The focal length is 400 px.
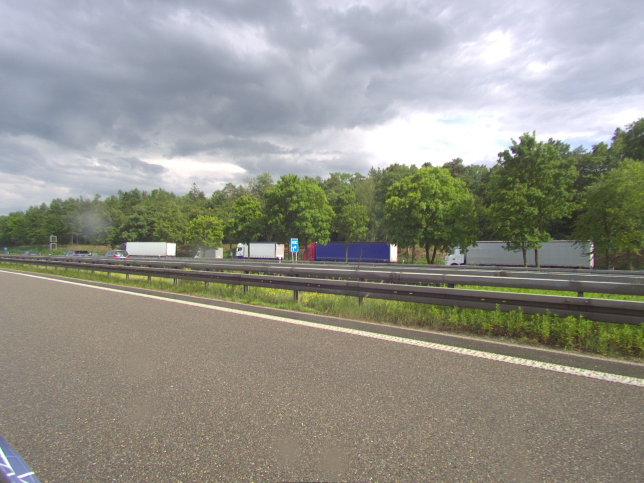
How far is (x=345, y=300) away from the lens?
8.88m

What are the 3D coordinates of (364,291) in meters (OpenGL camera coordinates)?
(0.86, -0.99, -8.25)

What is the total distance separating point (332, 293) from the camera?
28.7 ft

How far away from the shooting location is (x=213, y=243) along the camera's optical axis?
65801 millimetres

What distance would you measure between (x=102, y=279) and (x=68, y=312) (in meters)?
8.67

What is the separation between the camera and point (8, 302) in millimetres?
10930

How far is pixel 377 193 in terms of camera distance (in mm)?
72443

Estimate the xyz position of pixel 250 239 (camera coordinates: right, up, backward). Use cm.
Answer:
(-962, 29, -5335)

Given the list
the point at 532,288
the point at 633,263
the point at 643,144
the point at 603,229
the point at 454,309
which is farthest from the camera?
the point at 643,144

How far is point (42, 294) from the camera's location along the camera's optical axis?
41.9 feet

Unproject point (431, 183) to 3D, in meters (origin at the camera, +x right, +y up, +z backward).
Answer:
(10.01, 5.18, -36.95)

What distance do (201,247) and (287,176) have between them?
2520cm

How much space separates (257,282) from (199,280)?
2771 millimetres

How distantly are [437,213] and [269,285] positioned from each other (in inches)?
1214

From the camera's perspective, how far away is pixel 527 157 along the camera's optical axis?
33.2 metres

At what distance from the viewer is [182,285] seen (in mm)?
14690

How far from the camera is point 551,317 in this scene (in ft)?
19.9

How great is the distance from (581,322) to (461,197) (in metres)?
35.8

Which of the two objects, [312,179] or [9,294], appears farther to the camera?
[312,179]

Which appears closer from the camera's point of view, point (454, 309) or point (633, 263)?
point (454, 309)

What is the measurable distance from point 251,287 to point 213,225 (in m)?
56.1

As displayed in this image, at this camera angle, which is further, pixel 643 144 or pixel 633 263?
pixel 643 144

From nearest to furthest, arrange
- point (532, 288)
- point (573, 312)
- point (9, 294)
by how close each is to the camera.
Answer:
point (573, 312) → point (532, 288) → point (9, 294)
